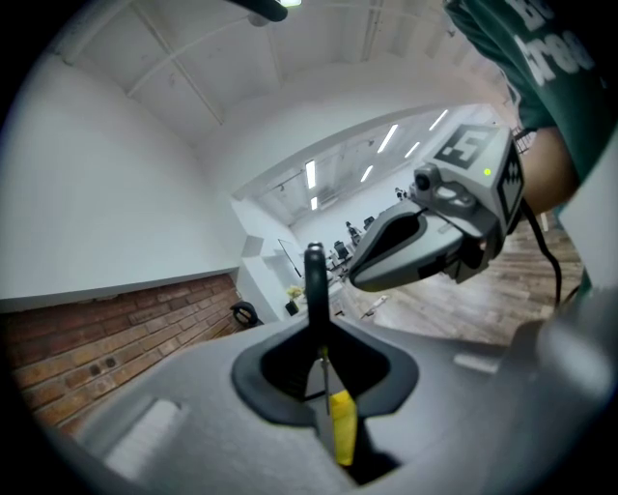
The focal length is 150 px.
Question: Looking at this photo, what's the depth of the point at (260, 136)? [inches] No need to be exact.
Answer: Maybe 56 inches.

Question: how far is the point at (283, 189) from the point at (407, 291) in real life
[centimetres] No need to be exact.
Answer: That's roughly 372 centimetres.

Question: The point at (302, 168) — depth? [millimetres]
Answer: 3429 millimetres.

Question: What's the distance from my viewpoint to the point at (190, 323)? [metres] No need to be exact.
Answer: 0.62 metres or so.

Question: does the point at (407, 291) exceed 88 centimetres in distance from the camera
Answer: Yes.

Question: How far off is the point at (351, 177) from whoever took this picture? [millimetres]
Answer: That's 5525 millimetres.

